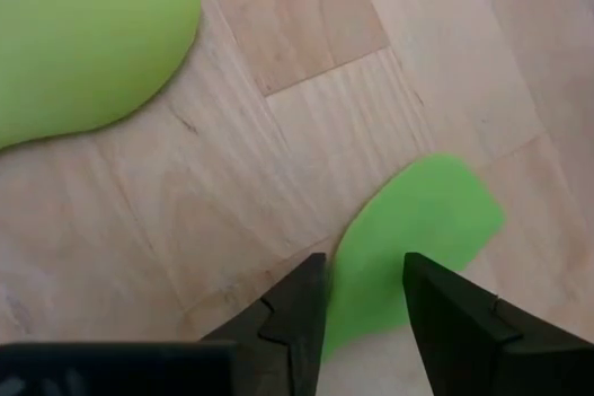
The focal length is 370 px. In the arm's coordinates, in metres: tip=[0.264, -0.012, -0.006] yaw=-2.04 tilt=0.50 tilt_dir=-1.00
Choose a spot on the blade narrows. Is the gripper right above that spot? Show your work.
Blade narrows: pixel (363, 287)
Where the gripper would land: (357, 265)
Offset right in the image ≈ 0.002 m
Offset up in the image ≈ -0.007 m
Image right, in the arm's axes = (cos(yaw), sin(yaw)) = (cos(-2.04), sin(-2.04)) = (-0.452, -0.892)
Image up, in the arm's axes = (-sin(yaw), cos(yaw)) = (0.892, -0.452)
Move = offset right · image right + offset up · image up = 0.002 · (-0.452, -0.892) + (-0.007) · (0.892, -0.452) = (-0.007, 0.001) m
Target = tip + move = (0.264, -0.012) + (-0.007, 0.001) = (0.257, -0.011) m
Distance to move = √((-0.007)² + 0.001²) = 0.007 m
Lined up (within 0.02 m)? 0.007 < 0.02, so yes
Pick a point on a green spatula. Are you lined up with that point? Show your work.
Green spatula: pixel (418, 230)
Where the gripper would land: (357, 265)
Offset right in the image ≈ 0.021 m
Offset up in the image ≈ 0.011 m
Image right, in the arm's axes = (cos(yaw), sin(yaw)) = (cos(-2.04), sin(-2.04)) = (-0.452, -0.892)
Image up, in the arm's axes = (-sin(yaw), cos(yaw)) = (0.892, -0.452)
Move = offset right · image right + offset up · image up = 0.021 · (-0.452, -0.892) + 0.011 · (0.892, -0.452) = (0.000, -0.024) m
Target = tip + move = (0.264, -0.012) + (0.000, -0.024) = (0.264, -0.036) m
Distance to move = √(0.000² + (-0.024)²) = 0.024 m
Lined up (within 0.02 m)? 0.024 ≥ 0.02, so no
